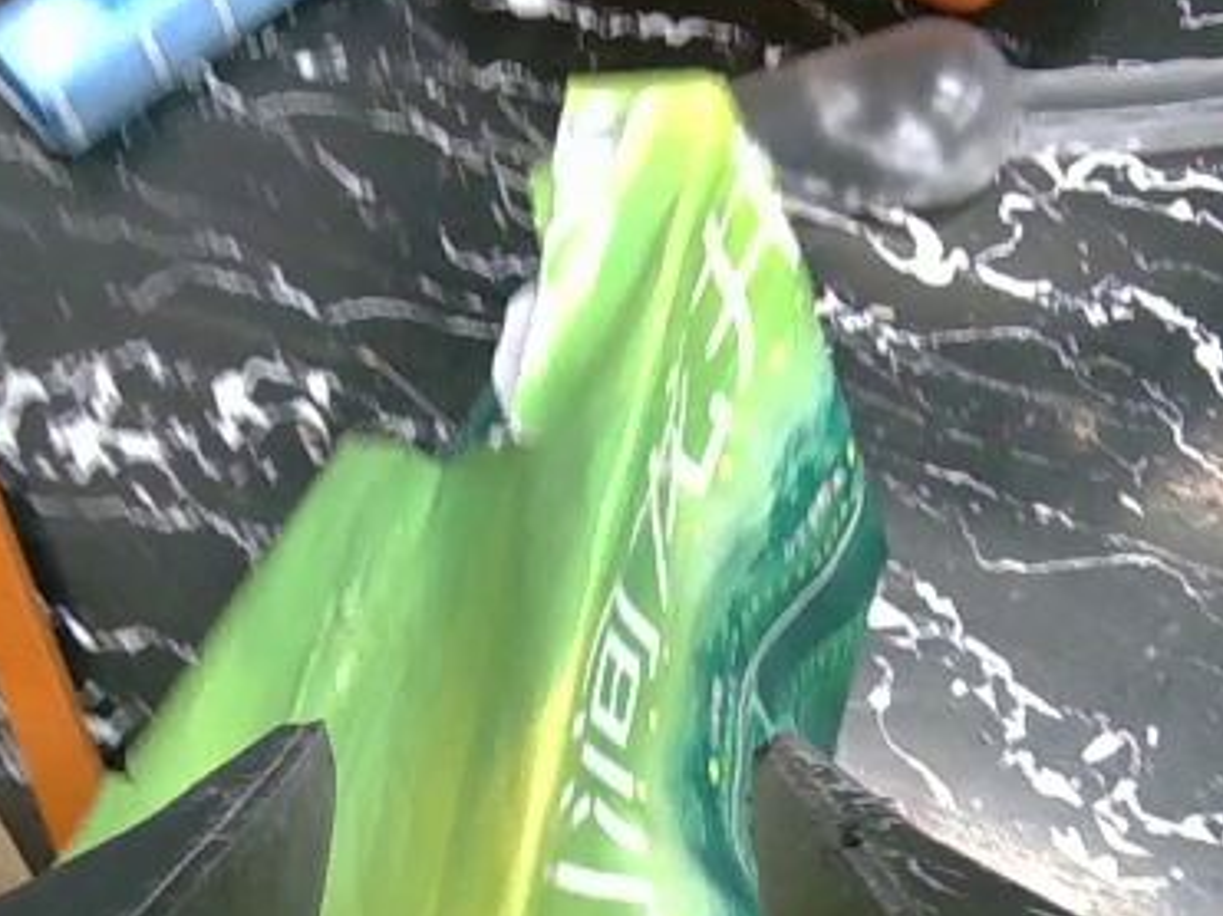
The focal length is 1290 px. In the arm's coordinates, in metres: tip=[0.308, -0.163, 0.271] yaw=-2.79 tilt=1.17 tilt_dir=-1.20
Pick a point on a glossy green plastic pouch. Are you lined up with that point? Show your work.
Glossy green plastic pouch: at (552, 627)
Spot straight below the gripper: (552, 825)
Offset right in the picture ≈ -0.001 m
Offset up in the picture ≈ 0.032 m
Picture right, in the arm's axes = (cos(yaw), sin(yaw)) = (cos(-2.79), sin(-2.79)) = (-0.939, -0.344)
Picture up, in the arm's axes = (-sin(yaw), cos(yaw)) = (0.344, -0.939)
Move = offset right × picture right + offset up × picture up = -0.001 × (-0.939, -0.344) + 0.032 × (0.344, -0.939) = (0.012, -0.030) m
New position = tip + move = (0.308, -0.163) + (0.012, -0.030) = (0.320, -0.193) m
Distance to move = √(0.012² + (-0.030)²) = 0.032 m
Lined up (within 0.02 m)? 0.032 ≥ 0.02, so no
